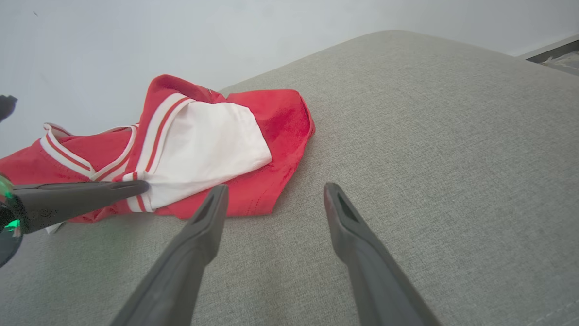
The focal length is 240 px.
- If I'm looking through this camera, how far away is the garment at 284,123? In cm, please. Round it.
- About 24 centimeters
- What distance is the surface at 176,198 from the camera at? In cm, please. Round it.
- About 21 centimeters
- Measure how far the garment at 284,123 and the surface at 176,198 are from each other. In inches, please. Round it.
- About 5 inches
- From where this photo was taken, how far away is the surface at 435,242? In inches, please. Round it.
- About 6 inches
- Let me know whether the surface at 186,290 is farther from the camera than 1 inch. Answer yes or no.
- Yes
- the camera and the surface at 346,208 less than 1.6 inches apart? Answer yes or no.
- No
